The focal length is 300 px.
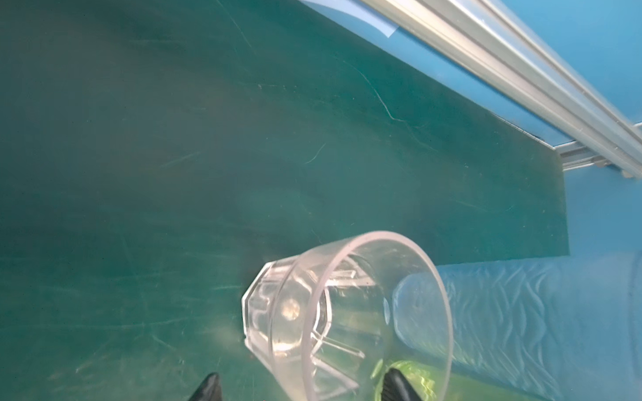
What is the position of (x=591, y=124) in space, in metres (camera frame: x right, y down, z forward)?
(0.281, -0.073, 0.335)

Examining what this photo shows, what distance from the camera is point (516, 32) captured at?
0.789ft

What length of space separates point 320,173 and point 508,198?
0.274m

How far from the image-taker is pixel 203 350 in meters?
0.158

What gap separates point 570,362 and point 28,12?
1.012ft

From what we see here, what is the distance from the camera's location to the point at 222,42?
194mm

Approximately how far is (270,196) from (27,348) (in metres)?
0.138

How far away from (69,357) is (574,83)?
0.428 meters

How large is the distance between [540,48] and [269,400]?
0.322m

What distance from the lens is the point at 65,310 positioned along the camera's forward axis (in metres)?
0.128

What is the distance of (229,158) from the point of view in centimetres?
18.4

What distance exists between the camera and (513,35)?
9.40 inches

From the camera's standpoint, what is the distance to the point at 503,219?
0.362m

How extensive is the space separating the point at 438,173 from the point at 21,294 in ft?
1.030

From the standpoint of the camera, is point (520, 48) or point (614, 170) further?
point (614, 170)

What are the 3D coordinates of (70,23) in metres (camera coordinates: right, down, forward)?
(-0.130, -0.085, 0.148)

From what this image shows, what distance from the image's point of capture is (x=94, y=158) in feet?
0.472

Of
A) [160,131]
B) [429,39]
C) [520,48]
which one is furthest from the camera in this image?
[520,48]

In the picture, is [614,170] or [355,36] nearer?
[355,36]

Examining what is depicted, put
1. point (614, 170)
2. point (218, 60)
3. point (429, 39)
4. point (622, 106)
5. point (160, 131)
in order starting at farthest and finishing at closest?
point (614, 170) → point (622, 106) → point (429, 39) → point (218, 60) → point (160, 131)

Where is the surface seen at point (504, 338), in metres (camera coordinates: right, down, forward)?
(0.105, 0.074, 0.175)

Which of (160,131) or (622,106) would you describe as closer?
(160,131)

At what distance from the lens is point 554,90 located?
0.283 metres
